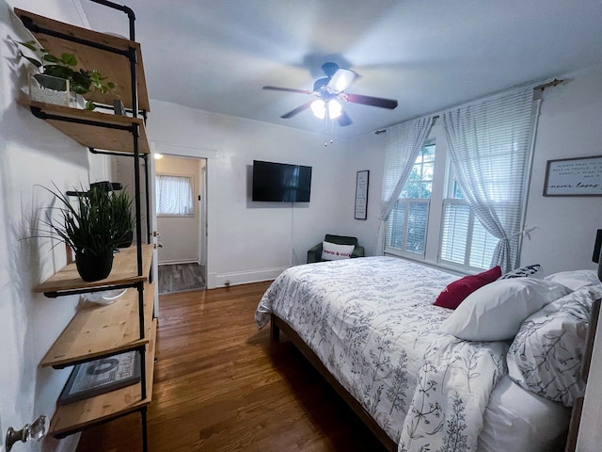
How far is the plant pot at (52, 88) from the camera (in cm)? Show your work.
Edges: (29, 86), (70, 93)
Real size ≈ 14.7 cm
Size in pixels = √((70 − 29)² + (93 − 86)²) = 42 px
Focal length ≈ 250 px
Distance = focal length × real size ÷ size in pixels = 250 × 14.7 ÷ 42 = 87.5 cm
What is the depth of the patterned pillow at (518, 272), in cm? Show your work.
Edges: (501, 276), (540, 268)
Real size ≈ 28.1 cm
Size in pixels = √((540 − 501)² + (276 − 268)²) = 40 px
Distance = focal length × real size ÷ size in pixels = 250 × 28.1 ÷ 40 = 175.6 cm
